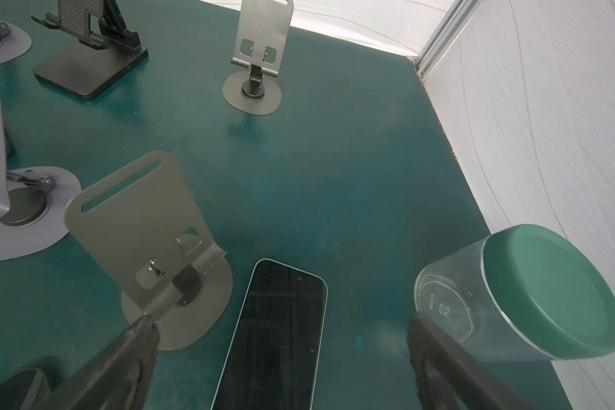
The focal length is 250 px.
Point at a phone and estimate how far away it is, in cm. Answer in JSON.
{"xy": [267, 382], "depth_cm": 19.4}
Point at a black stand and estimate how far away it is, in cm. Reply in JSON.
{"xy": [86, 68], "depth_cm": 30.8}
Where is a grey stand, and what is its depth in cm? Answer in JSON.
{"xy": [141, 230], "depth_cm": 14.2}
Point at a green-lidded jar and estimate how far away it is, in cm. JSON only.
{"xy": [520, 297], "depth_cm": 16.5}
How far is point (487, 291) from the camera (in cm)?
18.4
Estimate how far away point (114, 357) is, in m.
0.077
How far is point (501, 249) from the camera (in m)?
0.183
